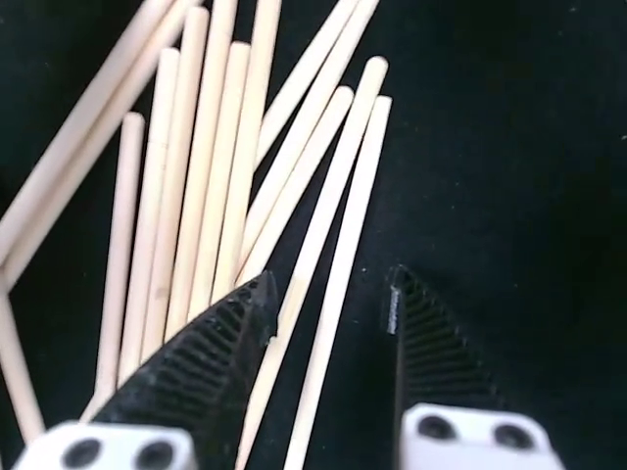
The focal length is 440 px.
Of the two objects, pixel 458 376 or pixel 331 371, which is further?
pixel 331 371

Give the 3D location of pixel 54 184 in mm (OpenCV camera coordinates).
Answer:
(-71, -12, 126)

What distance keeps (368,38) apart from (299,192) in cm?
4.6

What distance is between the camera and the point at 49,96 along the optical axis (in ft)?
0.41

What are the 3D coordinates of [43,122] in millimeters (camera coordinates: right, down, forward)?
(-74, -30, 126)

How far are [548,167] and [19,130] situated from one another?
0.15m

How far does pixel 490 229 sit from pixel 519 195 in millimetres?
13

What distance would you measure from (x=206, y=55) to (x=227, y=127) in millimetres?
20

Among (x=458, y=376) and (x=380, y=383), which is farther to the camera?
(x=380, y=383)

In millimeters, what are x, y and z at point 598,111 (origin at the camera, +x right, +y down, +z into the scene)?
(83, -34, 127)

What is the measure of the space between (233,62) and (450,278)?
0.289 ft

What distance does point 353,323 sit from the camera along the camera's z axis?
0.14 metres

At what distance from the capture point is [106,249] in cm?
13.2

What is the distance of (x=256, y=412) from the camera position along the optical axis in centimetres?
14.0

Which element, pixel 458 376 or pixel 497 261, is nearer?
pixel 458 376

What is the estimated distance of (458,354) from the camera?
0.10 meters

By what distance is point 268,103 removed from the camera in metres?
0.12

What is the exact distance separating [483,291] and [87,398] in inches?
5.02

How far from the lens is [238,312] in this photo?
11.0 centimetres

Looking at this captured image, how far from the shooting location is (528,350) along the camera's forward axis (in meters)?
0.14

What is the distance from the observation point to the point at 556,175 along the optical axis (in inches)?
5.12
